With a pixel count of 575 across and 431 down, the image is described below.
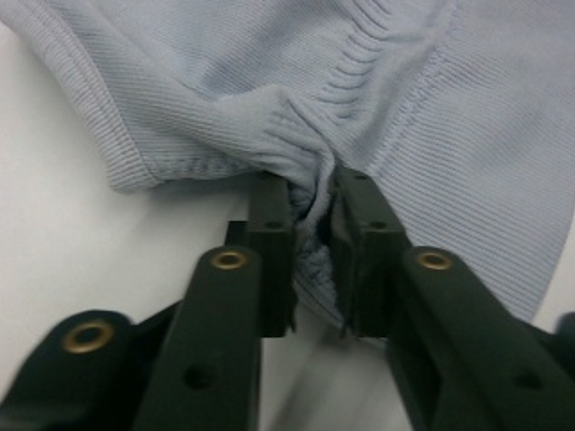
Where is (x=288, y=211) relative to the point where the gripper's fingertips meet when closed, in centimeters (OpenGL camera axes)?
(-0.8, 0.3, 2.3)

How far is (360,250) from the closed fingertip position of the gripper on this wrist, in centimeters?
3.2

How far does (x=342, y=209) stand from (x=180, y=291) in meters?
0.049

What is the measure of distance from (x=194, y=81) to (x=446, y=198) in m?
0.088

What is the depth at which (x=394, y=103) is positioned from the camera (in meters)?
0.137

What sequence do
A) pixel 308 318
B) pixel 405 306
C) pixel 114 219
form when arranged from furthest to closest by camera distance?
pixel 114 219, pixel 308 318, pixel 405 306

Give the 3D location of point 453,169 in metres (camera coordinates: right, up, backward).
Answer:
(0.053, 0.014, -0.124)

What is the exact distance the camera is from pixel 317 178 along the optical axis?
0.112 m

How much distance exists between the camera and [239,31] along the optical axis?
14.0cm

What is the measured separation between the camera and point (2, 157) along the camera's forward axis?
0.409 feet

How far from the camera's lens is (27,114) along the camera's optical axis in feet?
0.434

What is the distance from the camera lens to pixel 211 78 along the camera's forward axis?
133 mm

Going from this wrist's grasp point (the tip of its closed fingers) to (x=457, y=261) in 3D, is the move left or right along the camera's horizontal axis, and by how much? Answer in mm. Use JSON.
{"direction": "right", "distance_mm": 24}

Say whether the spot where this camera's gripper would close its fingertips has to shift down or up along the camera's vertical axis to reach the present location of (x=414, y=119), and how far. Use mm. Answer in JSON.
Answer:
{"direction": "up", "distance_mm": 35}

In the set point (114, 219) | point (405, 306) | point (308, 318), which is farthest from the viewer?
point (114, 219)

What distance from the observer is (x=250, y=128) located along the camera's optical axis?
10.7cm

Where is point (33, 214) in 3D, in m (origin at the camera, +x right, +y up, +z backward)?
(-0.077, 0.000, -0.116)

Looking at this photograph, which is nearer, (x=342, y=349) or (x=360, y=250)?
(x=360, y=250)

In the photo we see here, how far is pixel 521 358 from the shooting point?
5.4 cm

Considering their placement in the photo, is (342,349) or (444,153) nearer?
(342,349)

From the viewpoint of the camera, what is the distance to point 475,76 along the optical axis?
146mm

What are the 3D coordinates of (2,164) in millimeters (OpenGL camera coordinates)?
(-92, 17, -123)

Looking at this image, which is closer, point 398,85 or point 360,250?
point 360,250

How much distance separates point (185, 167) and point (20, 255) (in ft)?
0.181

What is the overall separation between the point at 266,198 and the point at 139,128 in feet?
0.139

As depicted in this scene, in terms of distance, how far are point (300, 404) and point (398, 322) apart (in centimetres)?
3.6

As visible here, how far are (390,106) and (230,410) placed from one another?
116 mm
